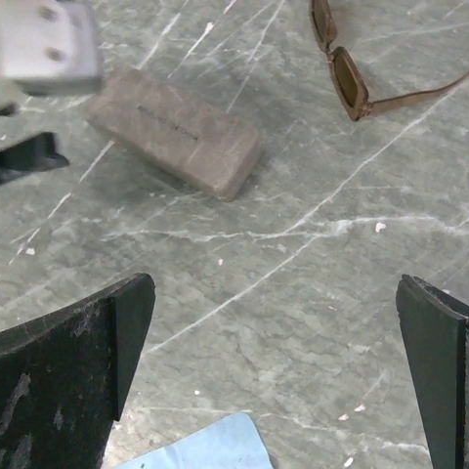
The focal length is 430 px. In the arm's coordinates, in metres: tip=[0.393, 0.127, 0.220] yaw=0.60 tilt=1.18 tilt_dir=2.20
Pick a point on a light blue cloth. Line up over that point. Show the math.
Light blue cloth: at (224, 447)
Going straight down, the gripper lands at: (305, 334)
Gap right in the image ≈ -0.065 m
Gap up in the image ≈ -0.085 m
Image right, in the arm's axes = (cos(yaw), sin(yaw)) = (cos(0.60), sin(0.60)) = (0.825, 0.565)
Image up, in the arm's axes = (-sin(yaw), cos(yaw)) = (-0.565, 0.825)
Move = gap right × image right + gap up × image up = -0.065 × (0.825, 0.565) + (-0.085) × (-0.565, 0.825) = (-0.006, -0.107) m
Goal = tip + move = (0.393, 0.127) + (-0.006, -0.107) = (0.387, 0.020) m
Distance to move = √((-0.006)² + (-0.107)²) = 0.107 m
Already lined up (within 0.02 m)? 0.107 ≥ 0.02, so no
